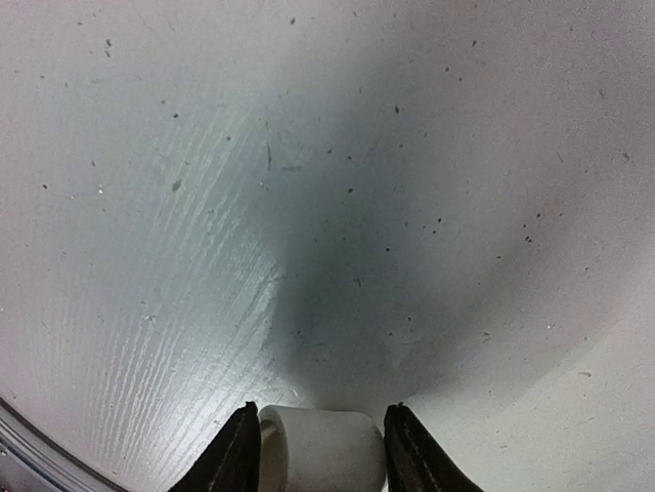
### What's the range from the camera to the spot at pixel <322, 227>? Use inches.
3.3 inches from the camera.

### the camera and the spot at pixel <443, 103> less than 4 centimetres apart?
No.

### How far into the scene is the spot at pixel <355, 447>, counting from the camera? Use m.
Roughly 0.082 metres.

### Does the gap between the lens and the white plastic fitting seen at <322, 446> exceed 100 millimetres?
No.

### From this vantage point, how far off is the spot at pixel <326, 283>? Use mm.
The depth is 90 millimetres.

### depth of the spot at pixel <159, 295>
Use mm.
Approximately 100 millimetres.

